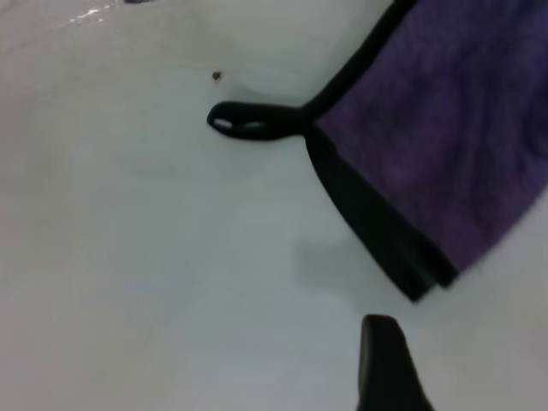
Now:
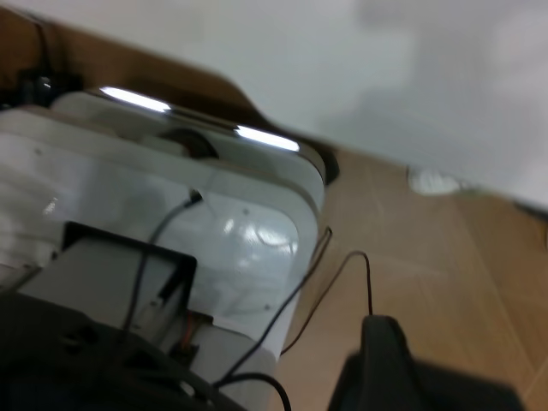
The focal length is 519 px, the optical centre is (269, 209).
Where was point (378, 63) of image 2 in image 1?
out of view
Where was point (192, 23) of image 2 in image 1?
out of view
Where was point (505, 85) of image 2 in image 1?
out of view
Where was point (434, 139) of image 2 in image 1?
out of view
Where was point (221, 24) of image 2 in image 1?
out of view
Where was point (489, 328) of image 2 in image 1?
out of view
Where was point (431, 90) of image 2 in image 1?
out of view
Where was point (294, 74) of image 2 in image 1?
out of view
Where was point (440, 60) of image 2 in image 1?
out of view
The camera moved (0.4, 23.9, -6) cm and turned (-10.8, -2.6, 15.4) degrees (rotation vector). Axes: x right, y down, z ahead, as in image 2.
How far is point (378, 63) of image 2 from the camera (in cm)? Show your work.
Same point in image 1: out of view, so can't triangulate
Depth: about 39.2 cm
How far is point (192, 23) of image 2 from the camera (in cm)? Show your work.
Same point in image 1: out of view, so can't triangulate
Depth: about 39.9 cm
